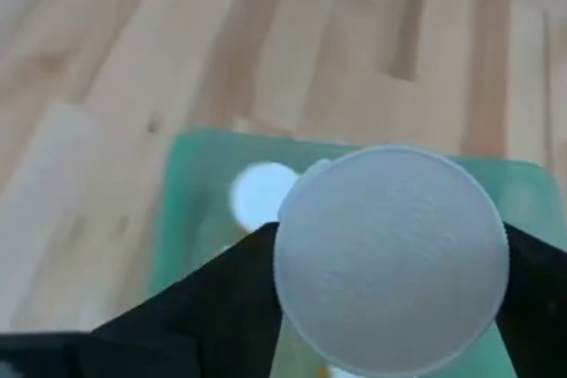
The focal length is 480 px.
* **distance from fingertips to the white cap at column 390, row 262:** 18 mm
